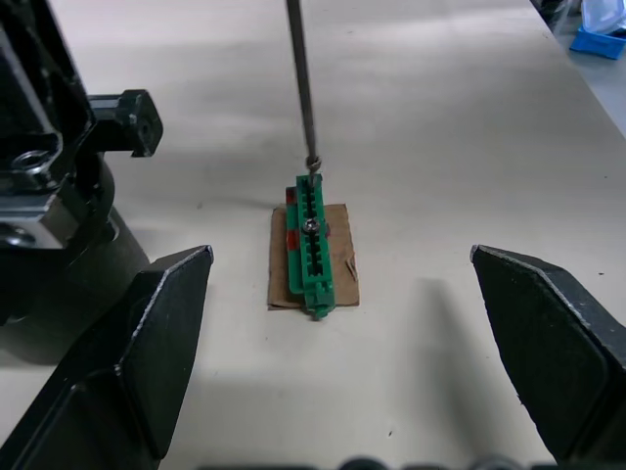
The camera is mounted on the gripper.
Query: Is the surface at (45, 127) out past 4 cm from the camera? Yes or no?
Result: Yes
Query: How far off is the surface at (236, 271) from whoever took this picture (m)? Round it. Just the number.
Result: 0.12
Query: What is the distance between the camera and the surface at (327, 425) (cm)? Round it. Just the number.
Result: 9
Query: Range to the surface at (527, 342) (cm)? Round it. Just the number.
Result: 8
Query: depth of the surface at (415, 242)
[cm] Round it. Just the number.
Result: 12
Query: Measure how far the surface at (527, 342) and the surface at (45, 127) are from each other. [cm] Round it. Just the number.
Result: 10
